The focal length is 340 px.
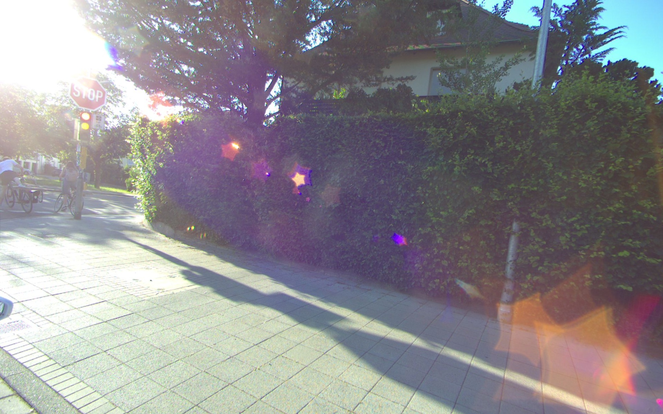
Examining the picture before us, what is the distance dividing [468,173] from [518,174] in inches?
25.2

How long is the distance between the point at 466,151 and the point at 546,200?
123 cm

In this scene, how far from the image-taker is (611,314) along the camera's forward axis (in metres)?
4.32

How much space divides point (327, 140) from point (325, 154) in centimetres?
28

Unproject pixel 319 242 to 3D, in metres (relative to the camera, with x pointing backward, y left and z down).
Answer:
(-6.43, 0.25, 0.48)

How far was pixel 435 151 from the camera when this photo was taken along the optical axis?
16.8ft

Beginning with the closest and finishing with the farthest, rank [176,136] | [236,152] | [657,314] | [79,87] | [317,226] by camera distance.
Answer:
[657,314]
[317,226]
[236,152]
[176,136]
[79,87]

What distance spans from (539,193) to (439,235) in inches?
55.9

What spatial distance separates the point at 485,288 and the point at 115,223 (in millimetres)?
10250

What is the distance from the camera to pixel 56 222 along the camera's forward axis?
9398 mm

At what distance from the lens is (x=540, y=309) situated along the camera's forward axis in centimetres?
464

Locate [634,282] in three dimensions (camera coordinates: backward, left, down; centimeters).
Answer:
(-408, -360, 76)

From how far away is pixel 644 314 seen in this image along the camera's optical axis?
4391 millimetres

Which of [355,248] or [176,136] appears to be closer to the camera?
[355,248]

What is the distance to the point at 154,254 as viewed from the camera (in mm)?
6634

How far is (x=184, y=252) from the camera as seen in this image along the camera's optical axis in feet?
23.1

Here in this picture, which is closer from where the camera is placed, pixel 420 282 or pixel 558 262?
pixel 558 262

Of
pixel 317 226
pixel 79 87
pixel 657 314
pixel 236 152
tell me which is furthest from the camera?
pixel 79 87

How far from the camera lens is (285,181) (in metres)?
6.65

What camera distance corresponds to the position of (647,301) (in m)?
4.47

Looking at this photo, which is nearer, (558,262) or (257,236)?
(558,262)

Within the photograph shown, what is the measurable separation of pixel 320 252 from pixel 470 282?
8.84 feet

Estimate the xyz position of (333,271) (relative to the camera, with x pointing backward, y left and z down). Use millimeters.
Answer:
(-6353, 0, 987)
